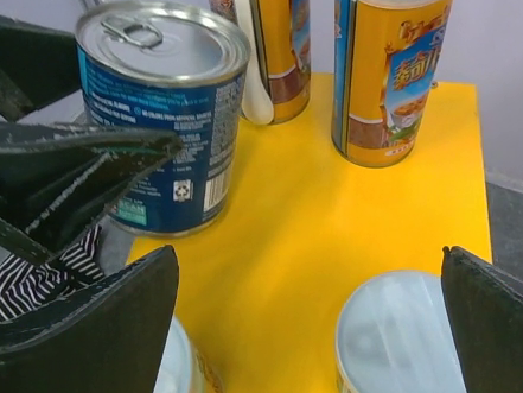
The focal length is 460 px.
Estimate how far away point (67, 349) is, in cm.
8.2
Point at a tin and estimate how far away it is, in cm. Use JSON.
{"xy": [161, 64], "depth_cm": 21.9}
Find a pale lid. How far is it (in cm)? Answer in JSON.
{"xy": [396, 349], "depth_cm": 20.4}
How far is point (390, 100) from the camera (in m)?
0.285
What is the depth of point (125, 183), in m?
0.220
